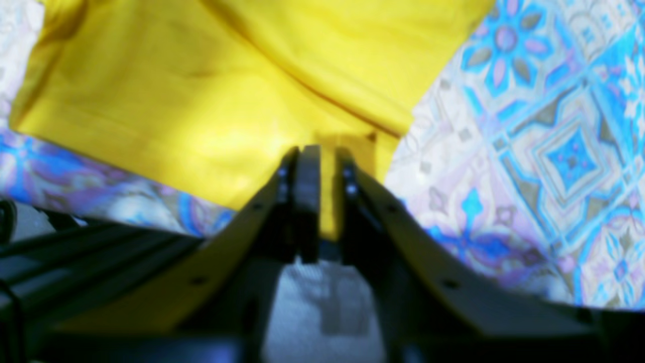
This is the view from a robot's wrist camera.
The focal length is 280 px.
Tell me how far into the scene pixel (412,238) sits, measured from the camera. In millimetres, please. 69 millimetres
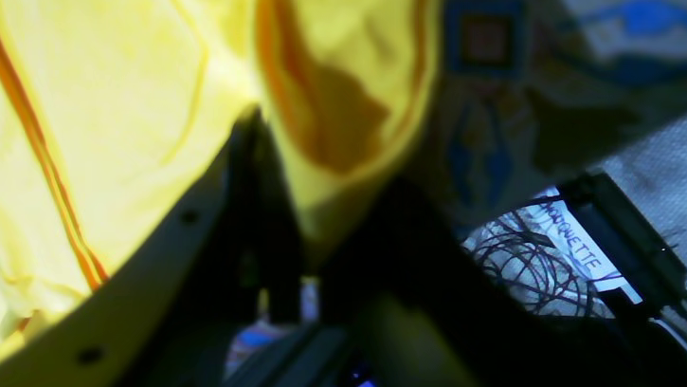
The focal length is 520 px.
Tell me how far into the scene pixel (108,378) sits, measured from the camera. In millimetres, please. 52 millimetres
